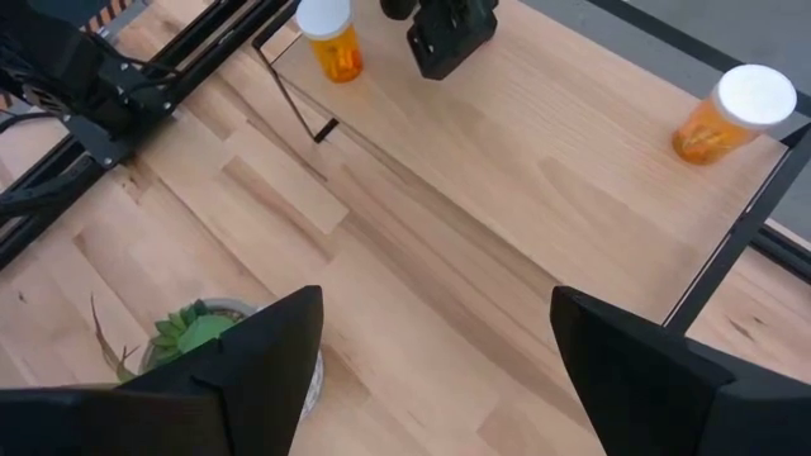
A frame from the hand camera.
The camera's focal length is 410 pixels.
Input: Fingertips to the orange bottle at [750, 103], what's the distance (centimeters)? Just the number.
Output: 28.3
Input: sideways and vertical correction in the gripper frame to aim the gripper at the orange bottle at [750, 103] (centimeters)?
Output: right 21.4; up 4.0
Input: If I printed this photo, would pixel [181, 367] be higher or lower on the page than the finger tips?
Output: lower
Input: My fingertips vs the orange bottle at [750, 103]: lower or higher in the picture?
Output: lower
